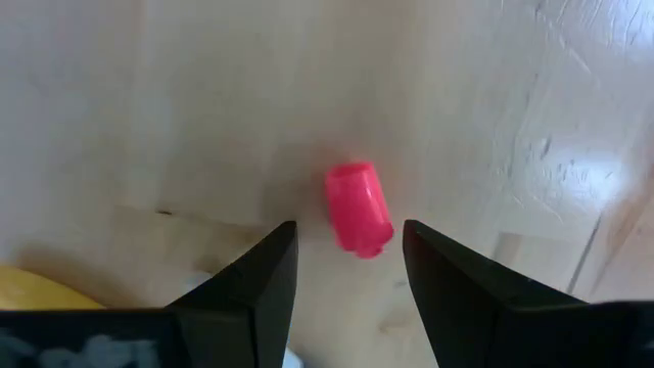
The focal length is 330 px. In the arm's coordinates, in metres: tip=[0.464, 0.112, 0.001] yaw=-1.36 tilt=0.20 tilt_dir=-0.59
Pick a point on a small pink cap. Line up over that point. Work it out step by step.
Small pink cap: pixel (359, 209)
Spot straight below the gripper: (358, 239)
Gap right in the picture: about -0.002 m
Gap up in the picture: about 0.012 m
Picture right, in the arm's axes = (cos(yaw), sin(yaw)) = (cos(-1.36), sin(-1.36)) = (0.209, -0.978)
Picture up, in the arm's axes = (-sin(yaw), cos(yaw)) = (0.978, 0.209)
Move = gap right * picture right + gap up * picture up = -0.002 * (0.209, -0.978) + 0.012 * (0.978, 0.209) = (0.011, 0.004) m
New position = tip + move = (0.464, 0.112) + (0.011, 0.004) = (0.475, 0.116) m
Length of the move = sqrt(0.011^2 + 0.004^2) = 0.012 m
Lined up before the move (within 0.02 m)? 0.012 < 0.02, so yes
